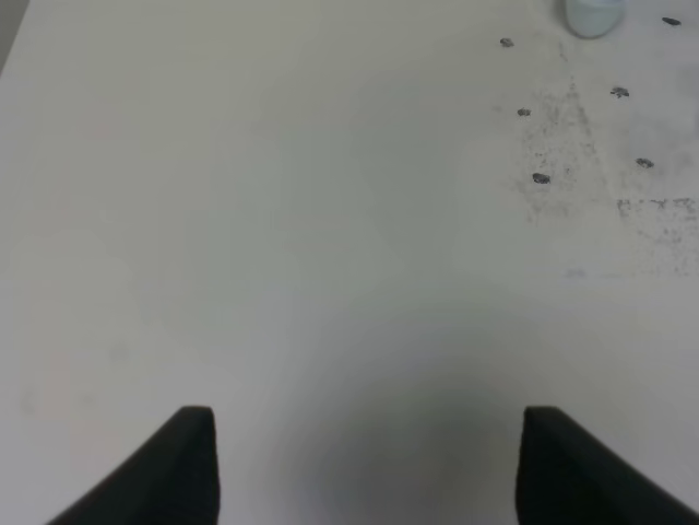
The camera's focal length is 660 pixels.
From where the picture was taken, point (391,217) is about 44.2 cm away.
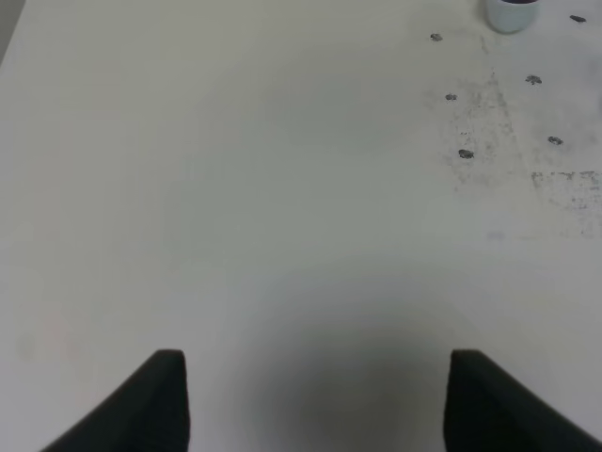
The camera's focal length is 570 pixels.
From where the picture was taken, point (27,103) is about 50.3 cm away.
